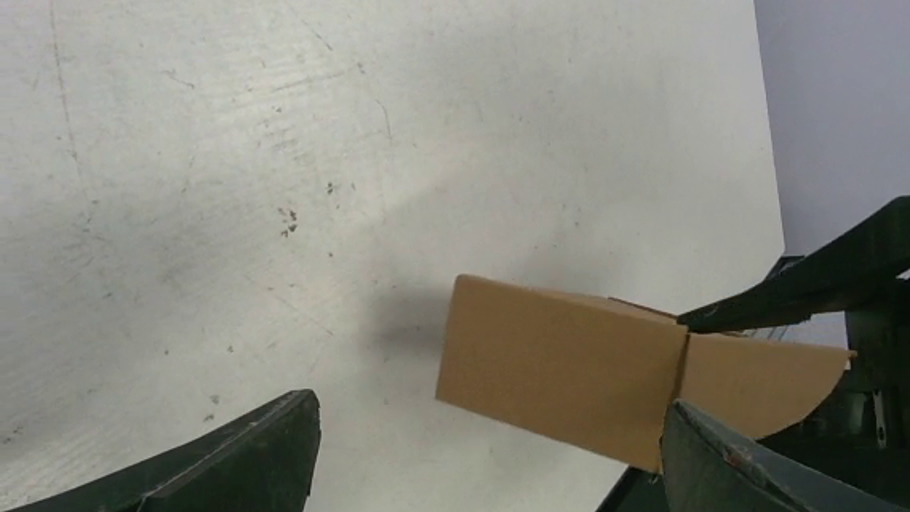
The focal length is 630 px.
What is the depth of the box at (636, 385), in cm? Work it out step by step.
Actual size ≈ 13.0 cm
Edge pixels: (445, 344), (796, 421)
Apparent size = √((796 - 445)² + (421 - 344)²) = 359 px
Distance from the camera = focal length · actual size / apparent size = 630 · 13.0 / 359 = 22.8 cm
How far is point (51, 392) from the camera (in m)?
0.193
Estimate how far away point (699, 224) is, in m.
0.569
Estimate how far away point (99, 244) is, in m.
0.202
